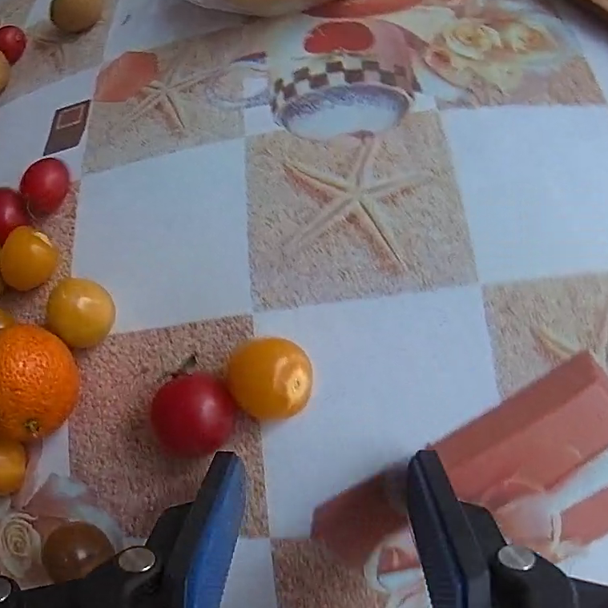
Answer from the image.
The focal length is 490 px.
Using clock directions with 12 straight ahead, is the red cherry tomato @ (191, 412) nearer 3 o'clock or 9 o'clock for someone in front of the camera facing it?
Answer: 3 o'clock
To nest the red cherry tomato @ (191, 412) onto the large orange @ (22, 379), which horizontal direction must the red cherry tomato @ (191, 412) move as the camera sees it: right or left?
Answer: left
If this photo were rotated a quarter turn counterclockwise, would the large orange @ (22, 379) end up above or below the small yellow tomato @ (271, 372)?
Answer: below
